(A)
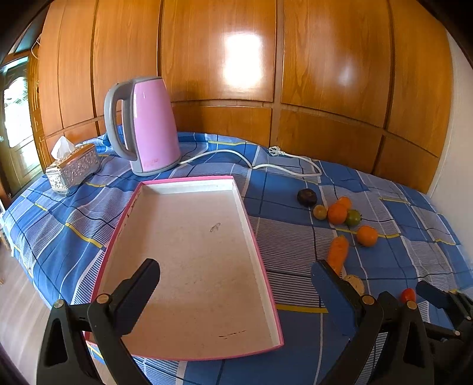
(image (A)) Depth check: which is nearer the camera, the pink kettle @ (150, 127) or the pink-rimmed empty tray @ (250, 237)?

the pink-rimmed empty tray

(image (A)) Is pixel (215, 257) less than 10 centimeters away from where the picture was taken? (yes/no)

no

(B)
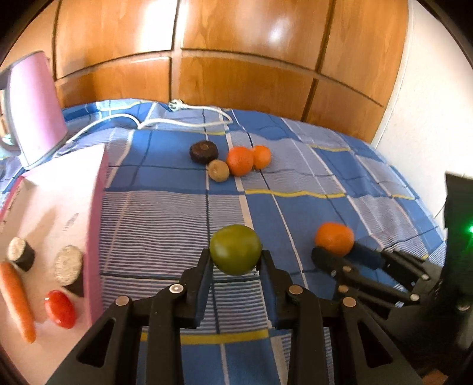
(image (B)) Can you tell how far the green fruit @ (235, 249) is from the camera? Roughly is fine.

10 centimeters

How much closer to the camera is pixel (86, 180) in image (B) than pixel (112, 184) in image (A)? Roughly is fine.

20 centimeters

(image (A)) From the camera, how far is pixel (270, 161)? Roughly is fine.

48 centimeters

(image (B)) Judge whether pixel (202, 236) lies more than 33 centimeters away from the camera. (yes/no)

no

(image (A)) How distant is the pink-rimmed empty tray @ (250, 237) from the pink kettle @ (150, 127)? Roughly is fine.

32 centimeters

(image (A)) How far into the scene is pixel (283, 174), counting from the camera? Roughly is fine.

40 centimeters

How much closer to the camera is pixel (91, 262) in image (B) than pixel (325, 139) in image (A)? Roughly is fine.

39 centimeters

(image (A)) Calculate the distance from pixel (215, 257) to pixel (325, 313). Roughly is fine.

15 centimeters

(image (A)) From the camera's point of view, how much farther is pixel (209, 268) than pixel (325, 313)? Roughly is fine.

5 centimeters

